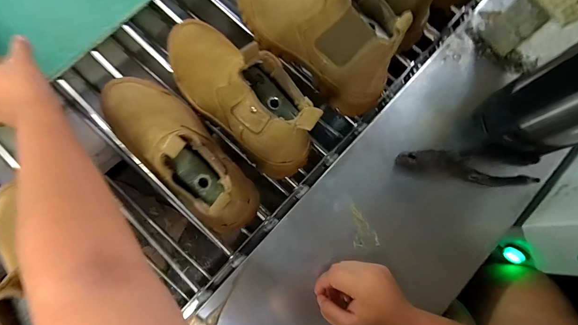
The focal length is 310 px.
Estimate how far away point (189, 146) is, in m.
0.35
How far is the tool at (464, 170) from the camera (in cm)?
42.9
